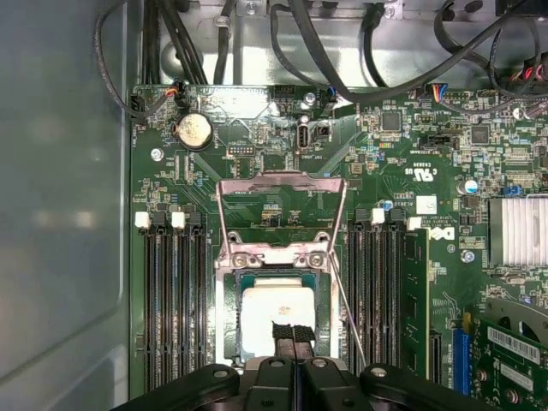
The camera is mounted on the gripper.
The surface at (x=387, y=372) further away than the surface at (x=439, y=347)? Return a boolean. -> False
What's the distance from my viewpoint to the surface at (x=381, y=346)? Use cm. -> 21.1 cm.
how much further is the surface at (x=444, y=367) than the surface at (x=58, y=275) from the cam
Use cm. -> 7.4 cm.
Depth reading at the surface at (x=509, y=148)? Use cm. -> 21.8 cm.
